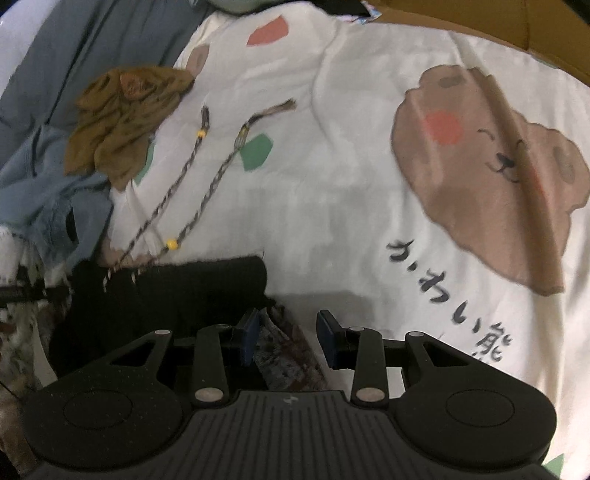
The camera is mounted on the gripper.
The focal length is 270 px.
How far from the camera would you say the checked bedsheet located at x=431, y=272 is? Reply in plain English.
I'd need a view that shows the checked bedsheet, and this one doesn't.
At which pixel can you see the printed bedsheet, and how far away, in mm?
x=350, y=192, 207 mm
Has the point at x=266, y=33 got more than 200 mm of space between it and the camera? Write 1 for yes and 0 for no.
1
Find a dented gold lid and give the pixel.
I can't answer that: there isn't a dented gold lid in the photo.
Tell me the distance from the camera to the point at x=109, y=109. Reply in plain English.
Maybe 362 mm.
